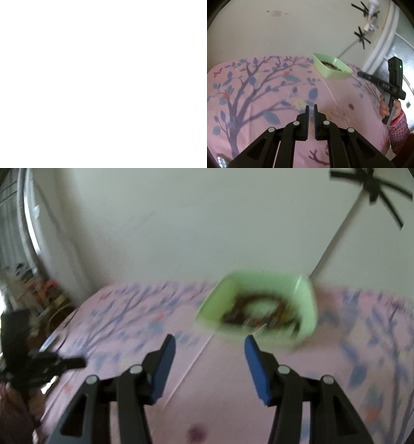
Determine the additional camera distance of point column 374, row 104 over the pink cloth at column 258, row 103. (Unit: cm)
=> approximately 13.8 centimeters
I want to know how far point column 342, row 80 is from the camera. (Unit: cm)
=> approximately 35.6 centimeters
Is the bare cream painted wall at column 287, row 33 nearer the camera than point column 311, row 48, or is it the reverse?
=> the bare cream painted wall at column 287, row 33
Along the viewing direction, how far away is point column 290, row 72? (Unit: cm)
=> approximately 28.8 centimeters
How far is the bare cream painted wall at column 287, row 33 to the pink cloth at column 258, row 103? (Unit: cm)
=> approximately 29.3 centimeters
